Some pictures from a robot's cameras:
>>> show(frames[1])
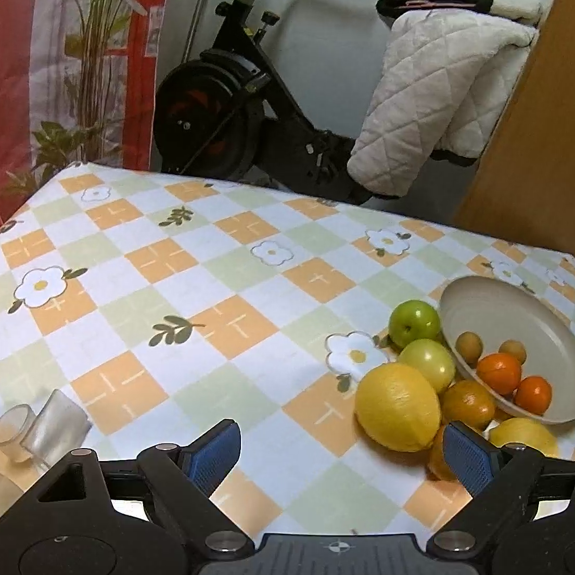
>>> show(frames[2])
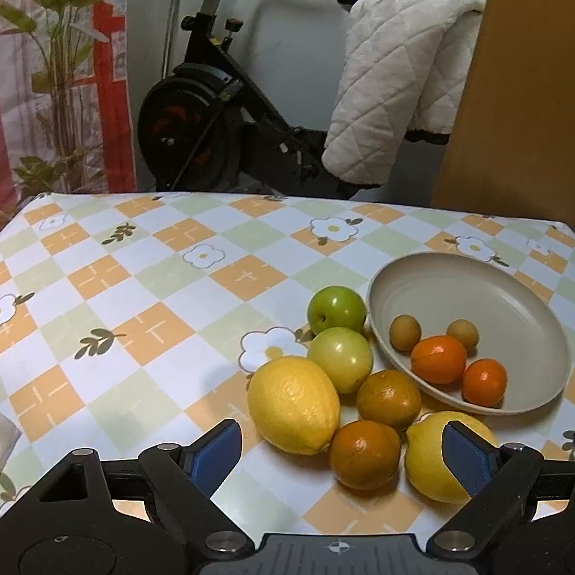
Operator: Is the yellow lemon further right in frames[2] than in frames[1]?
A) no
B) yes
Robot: A
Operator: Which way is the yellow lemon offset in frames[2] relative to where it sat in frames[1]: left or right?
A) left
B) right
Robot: A
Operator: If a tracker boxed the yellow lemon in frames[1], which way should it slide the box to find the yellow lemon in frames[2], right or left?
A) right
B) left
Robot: B
